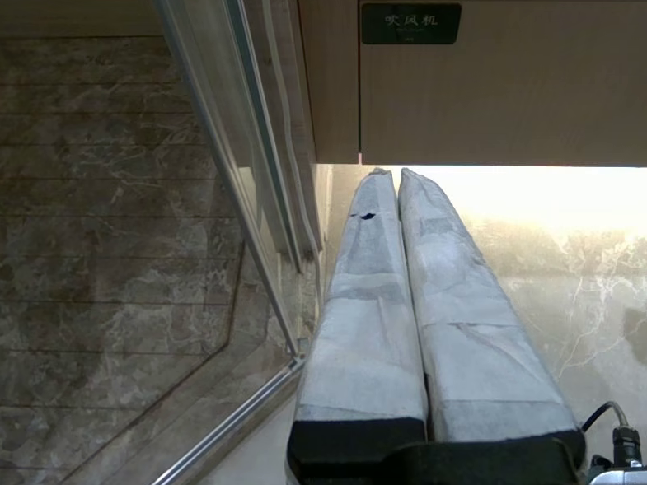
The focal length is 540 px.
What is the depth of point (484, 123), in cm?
63.1
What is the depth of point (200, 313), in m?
0.77
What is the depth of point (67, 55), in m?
1.06
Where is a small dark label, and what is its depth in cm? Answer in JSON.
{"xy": [397, 22], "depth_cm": 51.1}
